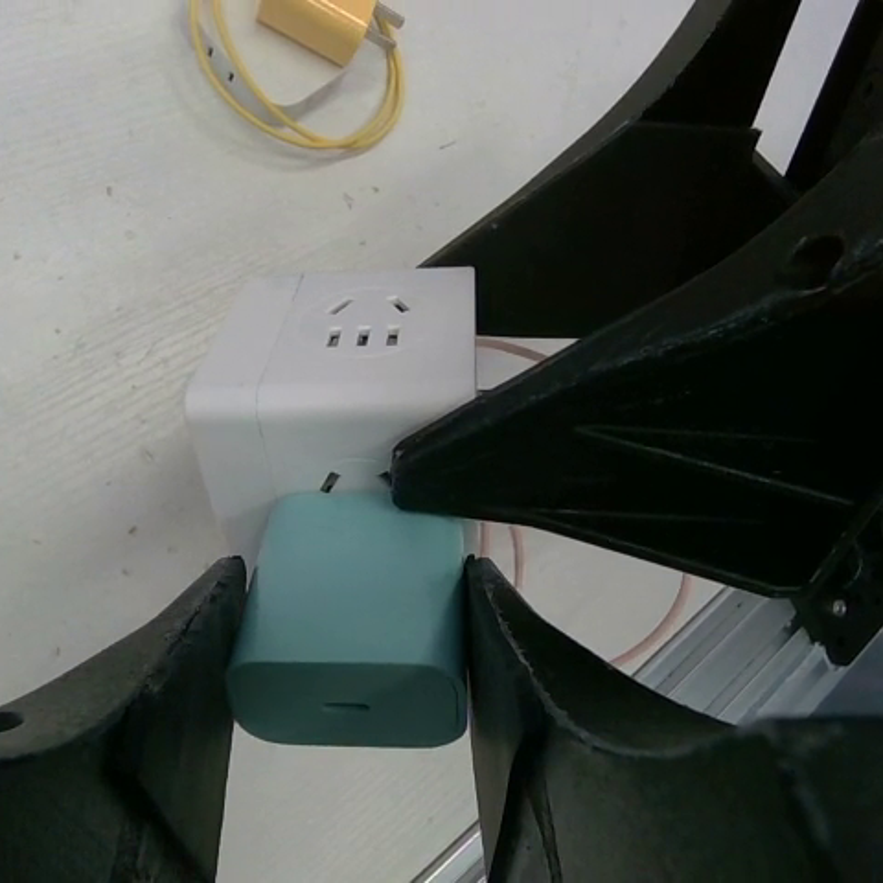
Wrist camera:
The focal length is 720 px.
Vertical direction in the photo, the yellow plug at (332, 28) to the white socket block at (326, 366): down.
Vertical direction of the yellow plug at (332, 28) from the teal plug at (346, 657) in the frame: up
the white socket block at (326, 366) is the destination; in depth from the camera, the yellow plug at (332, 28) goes closer
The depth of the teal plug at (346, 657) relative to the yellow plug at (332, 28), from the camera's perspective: closer.
